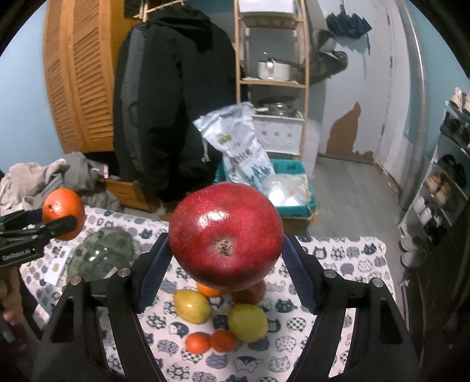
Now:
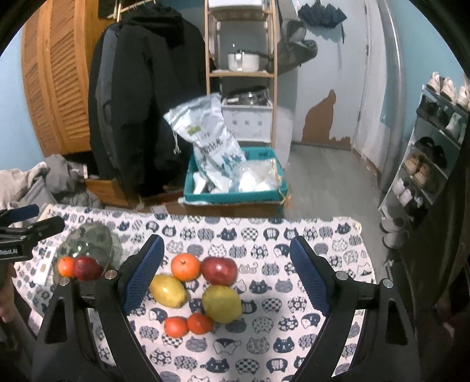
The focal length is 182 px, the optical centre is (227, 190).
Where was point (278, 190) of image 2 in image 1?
[307, 206]
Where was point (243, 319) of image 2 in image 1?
[267, 337]
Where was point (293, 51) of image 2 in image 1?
[324, 62]
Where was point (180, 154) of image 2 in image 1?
[208, 162]
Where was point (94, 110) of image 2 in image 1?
[118, 111]
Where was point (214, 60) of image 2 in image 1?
[244, 67]
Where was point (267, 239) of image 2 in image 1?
hidden
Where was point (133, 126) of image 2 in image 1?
[160, 130]
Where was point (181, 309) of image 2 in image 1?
[203, 325]
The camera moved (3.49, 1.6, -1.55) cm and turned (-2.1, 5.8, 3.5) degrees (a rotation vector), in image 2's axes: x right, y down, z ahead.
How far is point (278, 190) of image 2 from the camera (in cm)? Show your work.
In image 1: (307, 206)
Lens distortion: too large to triangulate
Depth by eye ~ 57.6 cm
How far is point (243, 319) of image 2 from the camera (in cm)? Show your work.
In image 1: (267, 337)
Lens distortion: too large to triangulate
Depth by eye ~ 28.9 cm
